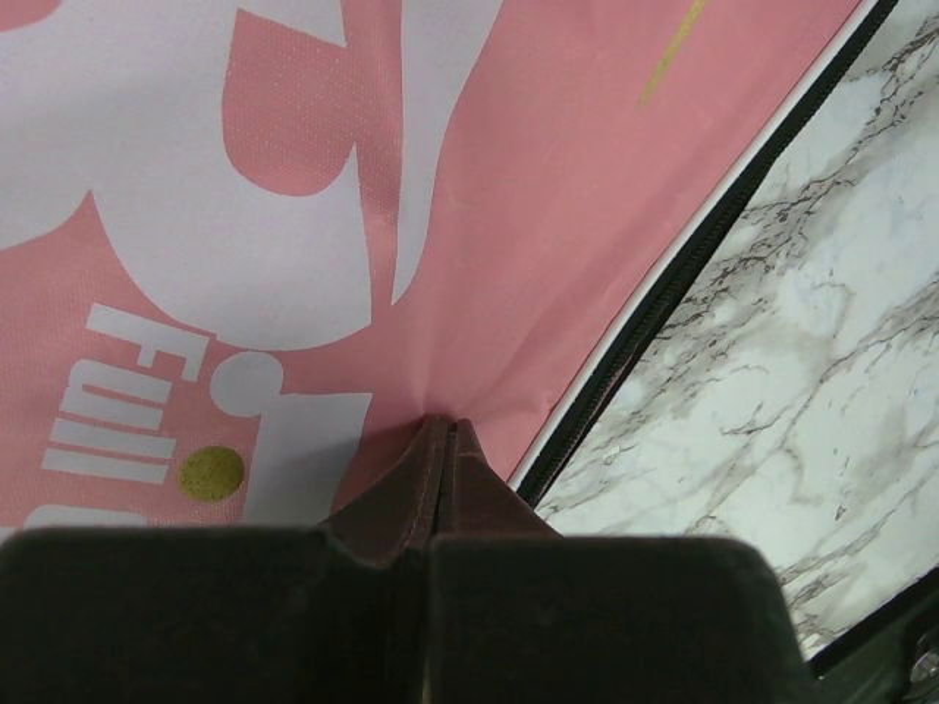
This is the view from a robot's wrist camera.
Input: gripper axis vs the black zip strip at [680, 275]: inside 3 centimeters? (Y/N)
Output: N.
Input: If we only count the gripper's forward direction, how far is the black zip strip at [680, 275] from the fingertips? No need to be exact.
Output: 5 centimeters.
